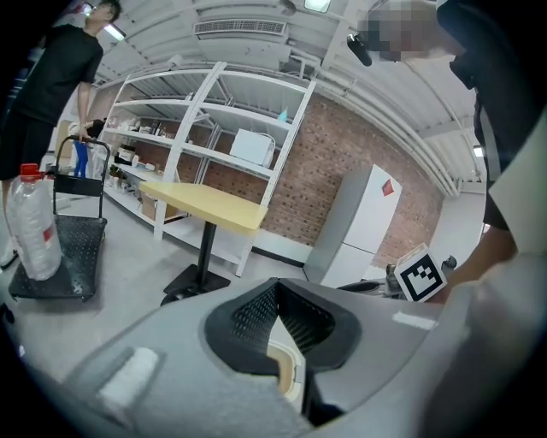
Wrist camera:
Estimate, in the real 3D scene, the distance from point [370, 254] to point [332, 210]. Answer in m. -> Looks like 0.684m.
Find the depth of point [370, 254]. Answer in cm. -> It's about 119.6cm away.
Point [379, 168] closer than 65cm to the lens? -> no
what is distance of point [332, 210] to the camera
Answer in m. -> Somewhere near 1.558m.
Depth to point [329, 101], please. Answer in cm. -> Roughly 141.2cm from the viewpoint.
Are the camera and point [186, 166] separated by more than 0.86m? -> yes
